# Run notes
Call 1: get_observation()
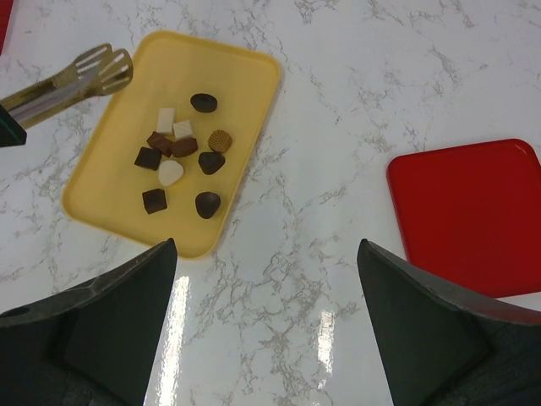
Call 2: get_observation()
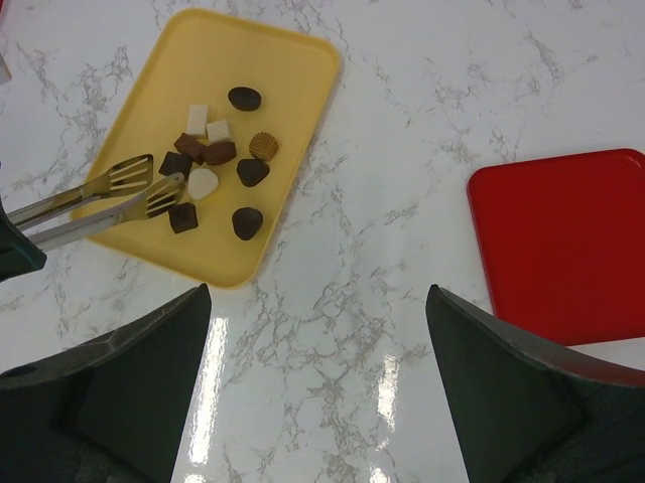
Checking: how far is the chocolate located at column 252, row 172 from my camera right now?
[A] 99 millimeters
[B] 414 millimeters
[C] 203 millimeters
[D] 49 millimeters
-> B
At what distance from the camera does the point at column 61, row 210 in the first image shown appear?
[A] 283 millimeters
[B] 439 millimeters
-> B
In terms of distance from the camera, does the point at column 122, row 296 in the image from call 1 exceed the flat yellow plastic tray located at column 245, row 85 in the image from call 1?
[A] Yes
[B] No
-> B
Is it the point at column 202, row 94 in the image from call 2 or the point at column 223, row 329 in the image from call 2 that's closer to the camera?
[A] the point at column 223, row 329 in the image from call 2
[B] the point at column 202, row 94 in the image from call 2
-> A
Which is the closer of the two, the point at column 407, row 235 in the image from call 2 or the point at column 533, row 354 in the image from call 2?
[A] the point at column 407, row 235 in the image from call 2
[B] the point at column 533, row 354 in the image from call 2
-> B
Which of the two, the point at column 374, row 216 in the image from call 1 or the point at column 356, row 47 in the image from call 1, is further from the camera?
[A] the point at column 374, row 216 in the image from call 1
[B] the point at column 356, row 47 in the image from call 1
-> B
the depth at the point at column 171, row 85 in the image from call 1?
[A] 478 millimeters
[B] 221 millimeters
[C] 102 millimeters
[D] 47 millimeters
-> A
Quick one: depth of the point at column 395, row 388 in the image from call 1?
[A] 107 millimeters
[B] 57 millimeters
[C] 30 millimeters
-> A
